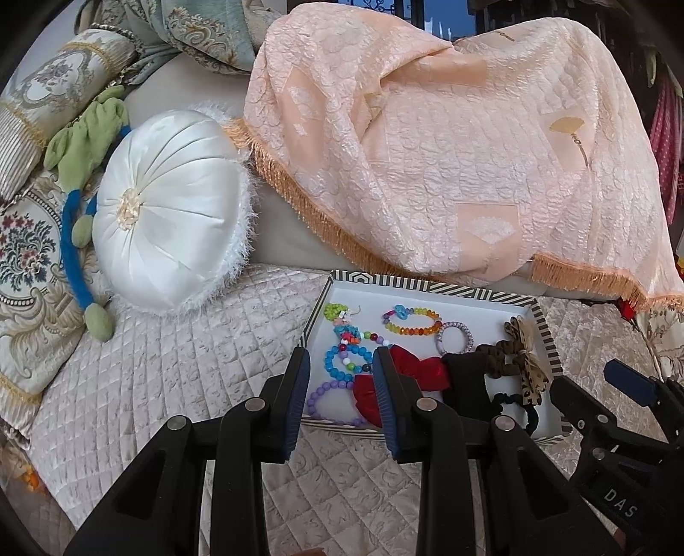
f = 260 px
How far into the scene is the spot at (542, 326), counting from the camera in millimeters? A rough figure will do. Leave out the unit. 298
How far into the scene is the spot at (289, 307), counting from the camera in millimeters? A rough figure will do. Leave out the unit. 399
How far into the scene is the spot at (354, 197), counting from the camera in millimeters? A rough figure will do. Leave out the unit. 337
